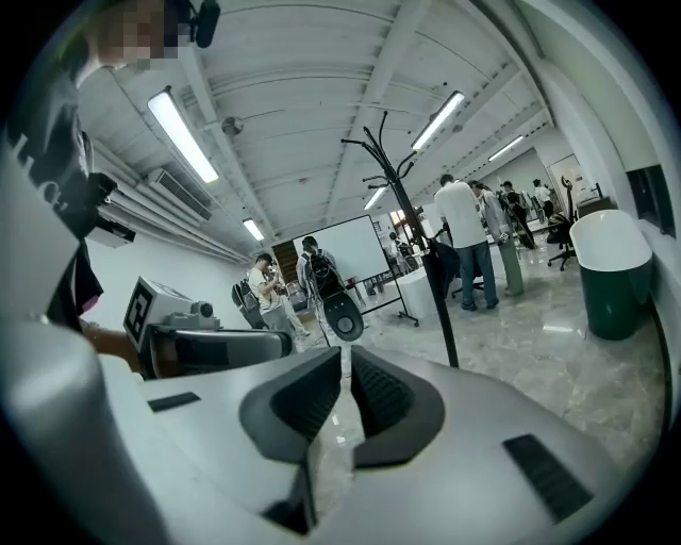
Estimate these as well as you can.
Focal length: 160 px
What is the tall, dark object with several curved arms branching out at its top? A coat stand
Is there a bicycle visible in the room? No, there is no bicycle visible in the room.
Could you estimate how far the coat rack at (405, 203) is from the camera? I'd say 0.73 meters.
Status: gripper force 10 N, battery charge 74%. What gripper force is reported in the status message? 10 N
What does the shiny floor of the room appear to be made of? Marble or polished stone tile
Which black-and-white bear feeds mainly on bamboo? The giant panda
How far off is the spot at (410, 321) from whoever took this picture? Around 2.23 meters.
